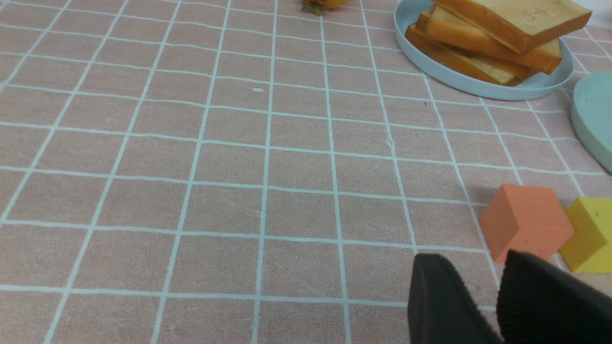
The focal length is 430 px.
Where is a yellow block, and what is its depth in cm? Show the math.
Position in the image: (590, 233)
Endpoints: (585, 197), (585, 273)
Size in pixels = 273 − 197 = 76 px
Physical size ≈ 4.5 cm
Distance from the camera = focal length × physical size / size in pixels = 430 × 4.5 / 76 = 25.5 cm
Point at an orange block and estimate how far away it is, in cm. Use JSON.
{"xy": [523, 222], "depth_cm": 23.5}
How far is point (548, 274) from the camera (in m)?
0.10
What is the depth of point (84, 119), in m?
0.28
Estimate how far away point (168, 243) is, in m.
0.23
